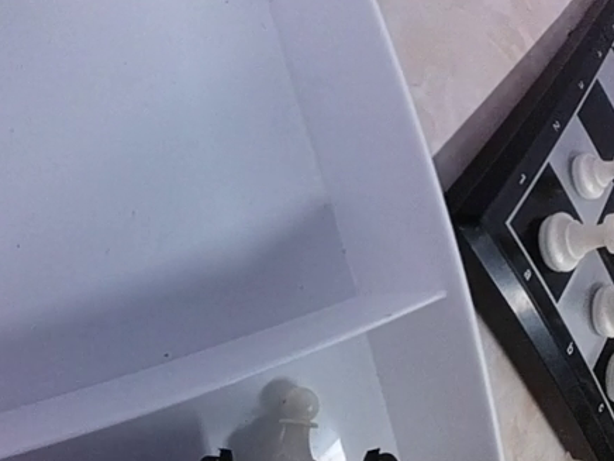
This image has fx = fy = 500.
Tell me the distance from the viewpoint to the spot at pixel 104,35. Give it in inches. Reply in plain English.

Maybe 4.0 in.

For this photo, is the spot at pixel 2,430 or the spot at pixel 566,250 closer to the camera? Reply in plain English.

The closer one is the spot at pixel 2,430.

Depth estimate for the spot at pixel 92,38, please. Give it in inches. Reply in plain English.

I'd say 4.0 in.

Give me the depth of the spot at pixel 24,255. Give it in inches. Reply in plain English.

It's about 3.5 in away.

In three-dimensional space, how far apart are the spot at pixel 24,255 and the spot at pixel 2,430 in inches? Reply in plain English.

My estimate is 1.4 in.

